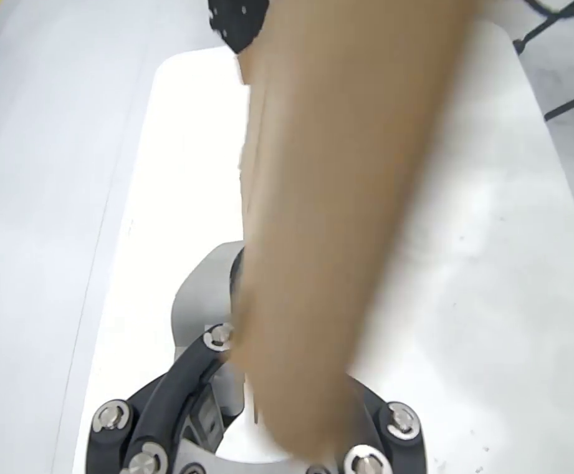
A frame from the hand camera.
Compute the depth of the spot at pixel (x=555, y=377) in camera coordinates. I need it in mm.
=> 302
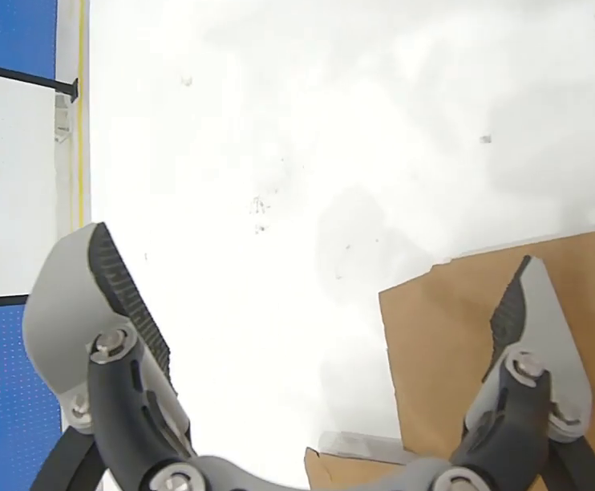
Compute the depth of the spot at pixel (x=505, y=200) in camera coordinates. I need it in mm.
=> 141
